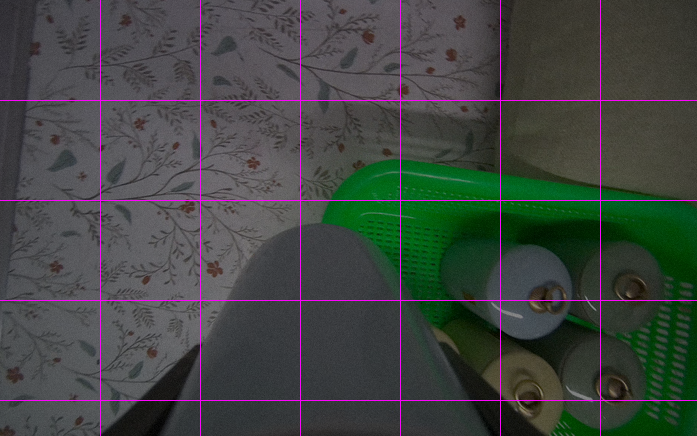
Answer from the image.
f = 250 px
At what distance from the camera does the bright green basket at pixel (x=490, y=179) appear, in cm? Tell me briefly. It's roughly 22 centimetres from the lens.
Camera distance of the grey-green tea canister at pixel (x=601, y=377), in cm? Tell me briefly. The depth is 24 centimetres.
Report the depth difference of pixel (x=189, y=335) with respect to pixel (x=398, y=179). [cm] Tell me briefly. About 6 centimetres.
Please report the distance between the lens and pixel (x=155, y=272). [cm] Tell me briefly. It's 27 centimetres away.
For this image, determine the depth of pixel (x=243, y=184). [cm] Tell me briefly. Roughly 29 centimetres.
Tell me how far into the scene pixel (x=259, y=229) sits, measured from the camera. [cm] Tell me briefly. 29 centimetres, roughly.
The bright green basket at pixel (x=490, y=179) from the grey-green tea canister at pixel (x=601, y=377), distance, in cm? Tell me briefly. Around 19 centimetres, point to point.
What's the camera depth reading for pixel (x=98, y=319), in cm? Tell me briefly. I'd say 27 centimetres.
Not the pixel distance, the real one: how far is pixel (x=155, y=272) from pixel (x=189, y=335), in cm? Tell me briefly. approx 8 centimetres
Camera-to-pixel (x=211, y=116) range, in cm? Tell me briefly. Close to 28 centimetres.
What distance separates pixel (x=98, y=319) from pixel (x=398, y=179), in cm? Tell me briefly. About 36 centimetres apart.
